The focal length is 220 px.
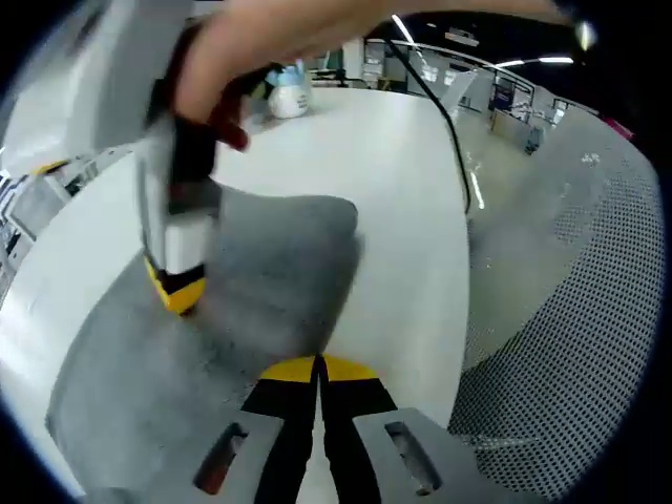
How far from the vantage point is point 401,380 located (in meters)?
0.112

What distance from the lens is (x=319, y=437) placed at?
0.090 meters

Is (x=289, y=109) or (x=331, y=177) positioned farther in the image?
(x=289, y=109)

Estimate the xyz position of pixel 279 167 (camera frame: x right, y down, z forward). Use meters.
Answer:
(-0.068, -0.125, 0.297)

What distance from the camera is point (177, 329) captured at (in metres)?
0.123

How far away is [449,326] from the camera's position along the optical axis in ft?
0.439

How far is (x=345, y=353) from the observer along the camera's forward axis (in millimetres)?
125

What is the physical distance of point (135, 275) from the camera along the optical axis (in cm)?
15.2

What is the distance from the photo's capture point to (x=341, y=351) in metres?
0.127

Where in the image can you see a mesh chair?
(557, 315)

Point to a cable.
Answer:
[452,137]

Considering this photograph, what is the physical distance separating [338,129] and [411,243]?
355 mm

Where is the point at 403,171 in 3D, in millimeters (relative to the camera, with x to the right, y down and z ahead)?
(107, -117, 284)

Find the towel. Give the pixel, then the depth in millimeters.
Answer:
(263,273), 151 millimeters

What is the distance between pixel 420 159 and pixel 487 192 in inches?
85.18

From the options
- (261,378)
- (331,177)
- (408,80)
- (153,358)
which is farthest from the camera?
(408,80)

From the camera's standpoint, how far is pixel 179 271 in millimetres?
85

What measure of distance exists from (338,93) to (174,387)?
127.9 cm

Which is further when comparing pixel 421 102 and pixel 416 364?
pixel 421 102

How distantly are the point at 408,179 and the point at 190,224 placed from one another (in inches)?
10.56
